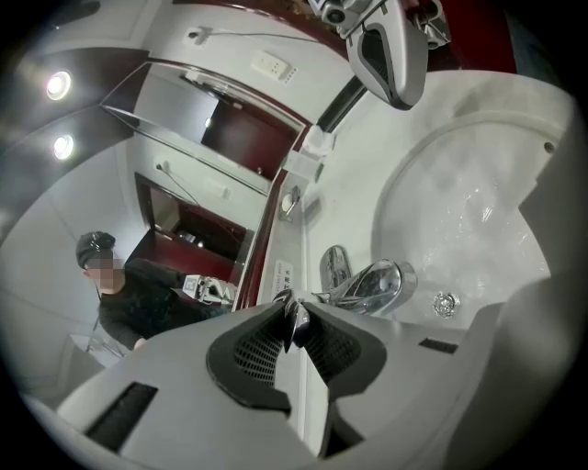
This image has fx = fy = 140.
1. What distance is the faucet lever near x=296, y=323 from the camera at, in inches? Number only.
3.4
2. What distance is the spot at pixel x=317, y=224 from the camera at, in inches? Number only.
14.2
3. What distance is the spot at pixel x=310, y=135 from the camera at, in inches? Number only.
19.8
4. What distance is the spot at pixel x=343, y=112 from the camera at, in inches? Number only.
19.2
